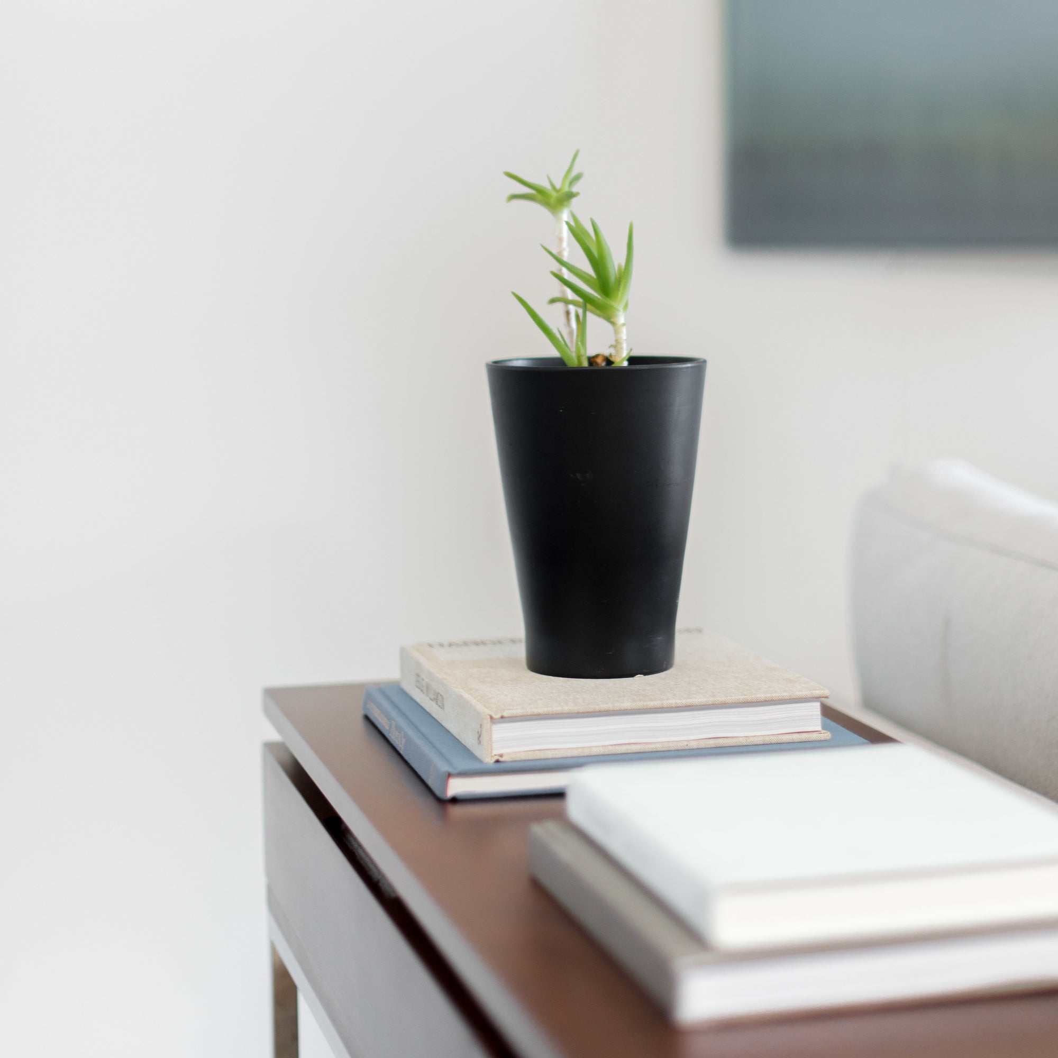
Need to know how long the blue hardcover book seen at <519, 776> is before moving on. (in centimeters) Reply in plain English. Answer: The longest measurement of the blue hardcover book seen at <519, 776> is around 26.4 cm.
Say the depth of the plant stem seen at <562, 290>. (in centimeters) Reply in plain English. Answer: The plant stem seen at <562, 290> lies at roughly 110.3 cm from the camera.
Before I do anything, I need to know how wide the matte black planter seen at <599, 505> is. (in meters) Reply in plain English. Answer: The matte black planter seen at <599, 505> measures 0.102 m across.
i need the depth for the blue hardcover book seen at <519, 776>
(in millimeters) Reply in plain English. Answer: In this image, the depth of the blue hardcover book seen at <519, 776> is roughly 943 mm.
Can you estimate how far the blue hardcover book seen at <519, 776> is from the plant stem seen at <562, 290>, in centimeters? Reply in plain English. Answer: The distance of the plant stem seen at <562, 290> from the blue hardcover book seen at <519, 776> is about 31.6 cm.
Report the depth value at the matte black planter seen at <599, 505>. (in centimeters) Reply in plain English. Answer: Looking through the camera, the matte black planter seen at <599, 505> is about 101.8 cm away.
